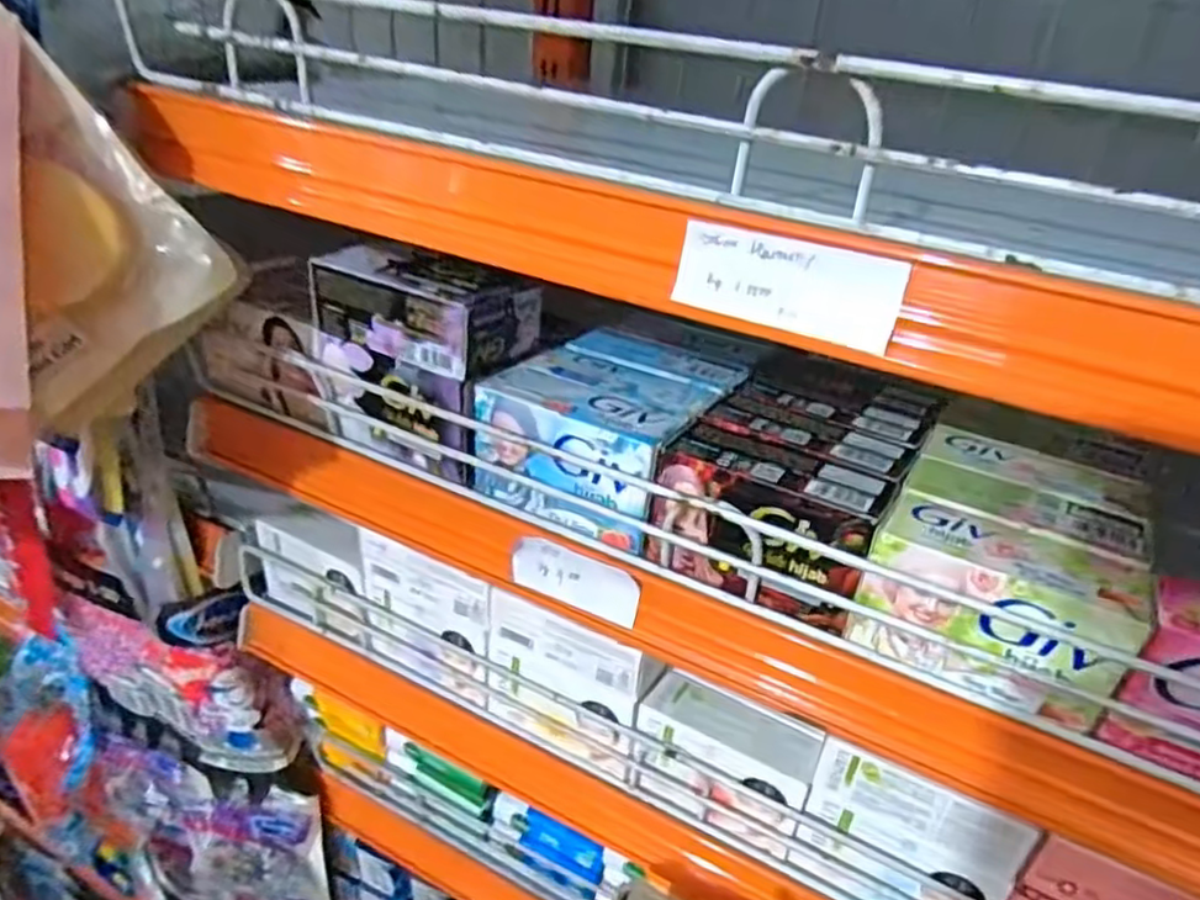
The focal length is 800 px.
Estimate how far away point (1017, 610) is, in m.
0.280
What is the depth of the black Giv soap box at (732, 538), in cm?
33.3
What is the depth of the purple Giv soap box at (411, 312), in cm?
37.7
